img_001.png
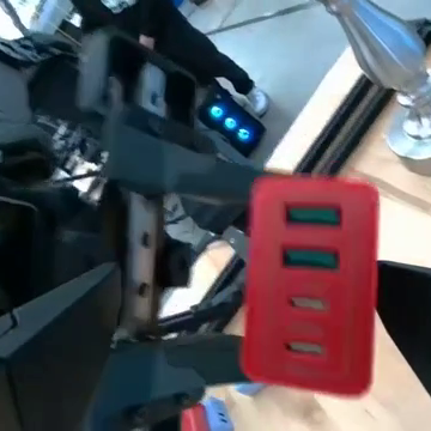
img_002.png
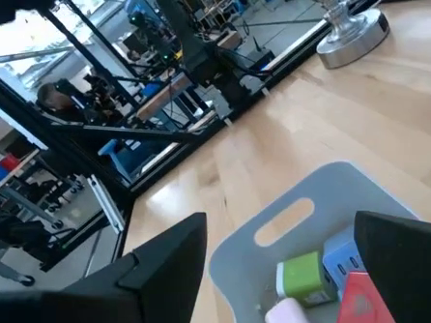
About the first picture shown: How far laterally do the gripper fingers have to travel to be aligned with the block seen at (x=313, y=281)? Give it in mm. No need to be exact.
For the block seen at (x=313, y=281): 12 mm right.
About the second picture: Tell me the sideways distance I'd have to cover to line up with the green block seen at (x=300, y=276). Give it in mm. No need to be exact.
24 mm right or so.
